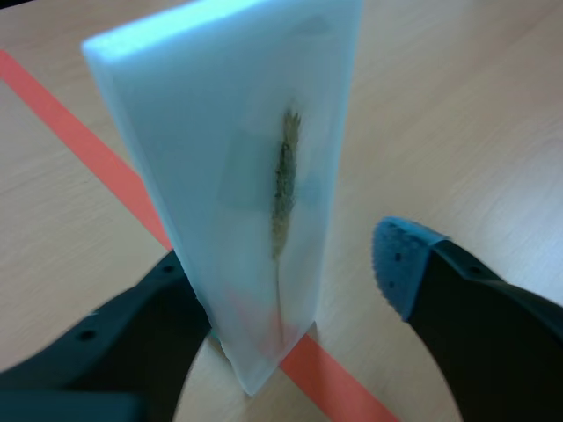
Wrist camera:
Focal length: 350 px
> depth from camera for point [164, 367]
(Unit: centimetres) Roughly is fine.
9cm.
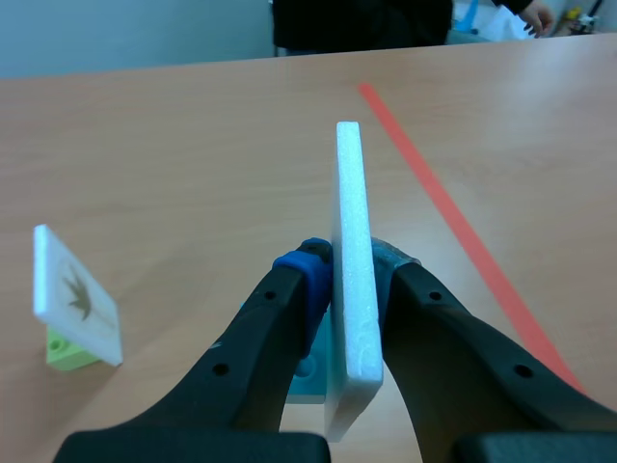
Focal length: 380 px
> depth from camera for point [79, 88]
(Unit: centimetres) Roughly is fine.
44cm.
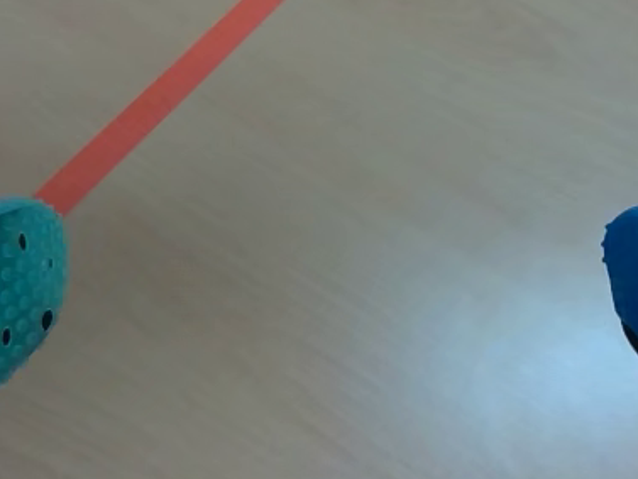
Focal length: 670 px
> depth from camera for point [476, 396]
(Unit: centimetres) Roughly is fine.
29cm.
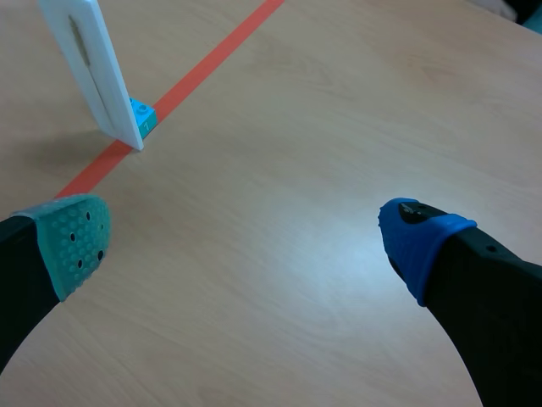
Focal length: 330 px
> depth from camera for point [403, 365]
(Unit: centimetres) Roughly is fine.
27cm.
